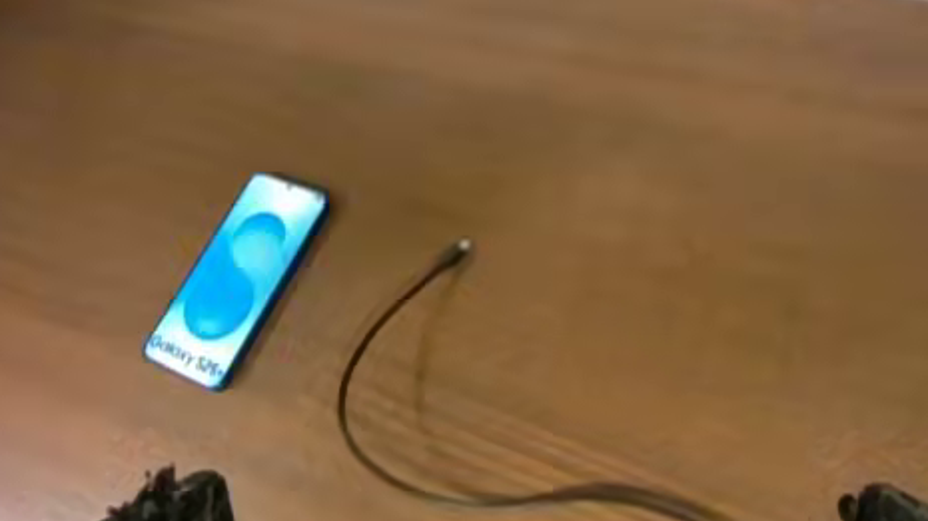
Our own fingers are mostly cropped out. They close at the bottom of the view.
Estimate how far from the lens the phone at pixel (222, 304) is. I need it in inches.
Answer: 18.1 inches
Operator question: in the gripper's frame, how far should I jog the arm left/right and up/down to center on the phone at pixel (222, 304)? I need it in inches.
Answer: left 9.2 inches / down 5.5 inches
